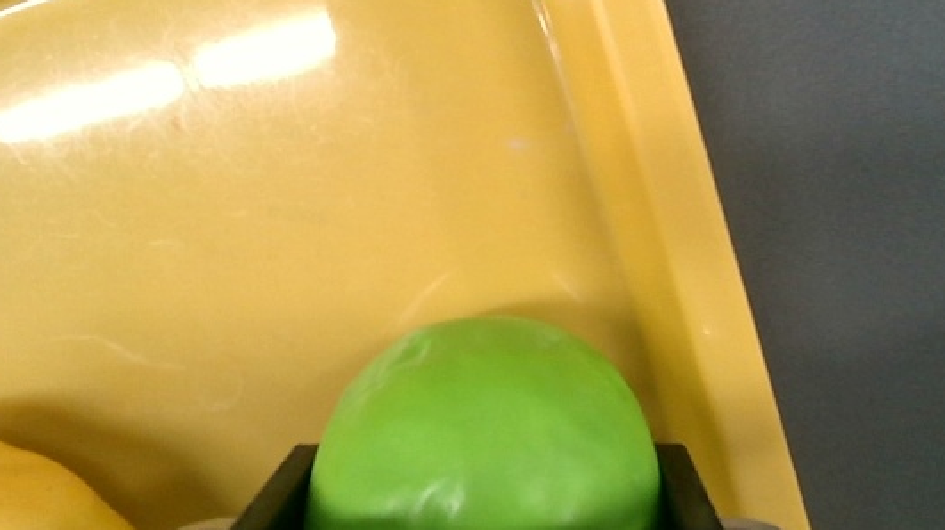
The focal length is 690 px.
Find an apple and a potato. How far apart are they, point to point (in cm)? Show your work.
Apple: pixel (481, 493), depth ≈ 11.1 cm
Potato: pixel (18, 520), depth ≈ 14.4 cm
Gap across the image ≈ 10.1 cm
Depth gap = 14.4 − 11.1 = 3.3 cm
Total distance = √(gap across the image² + depth gap²) = √(10.1² + 3.3²) = 10.6 cm
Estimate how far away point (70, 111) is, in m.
0.168
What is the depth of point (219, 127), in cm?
16.8
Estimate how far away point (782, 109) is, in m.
0.171
